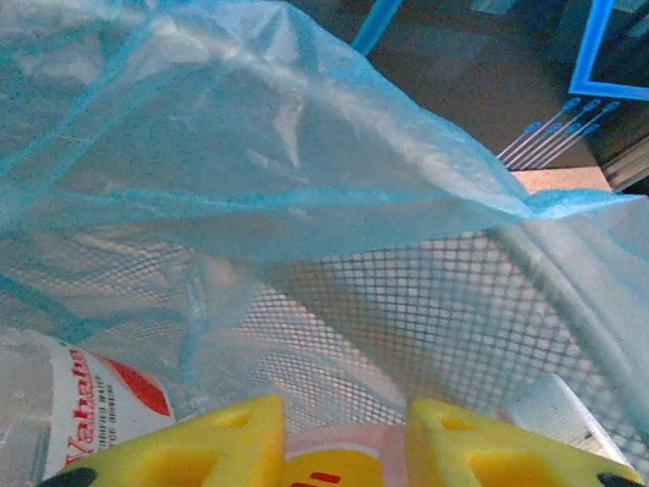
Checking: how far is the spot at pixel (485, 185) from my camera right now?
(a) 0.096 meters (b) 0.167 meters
(a)
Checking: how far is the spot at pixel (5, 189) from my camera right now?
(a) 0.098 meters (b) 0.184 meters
(a)
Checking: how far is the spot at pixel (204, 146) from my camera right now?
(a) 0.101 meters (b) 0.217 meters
(a)
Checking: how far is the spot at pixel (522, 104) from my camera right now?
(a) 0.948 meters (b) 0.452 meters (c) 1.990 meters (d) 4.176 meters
(b)
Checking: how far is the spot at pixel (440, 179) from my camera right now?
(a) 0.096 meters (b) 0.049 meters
(a)
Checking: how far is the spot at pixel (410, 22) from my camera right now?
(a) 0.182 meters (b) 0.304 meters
(b)
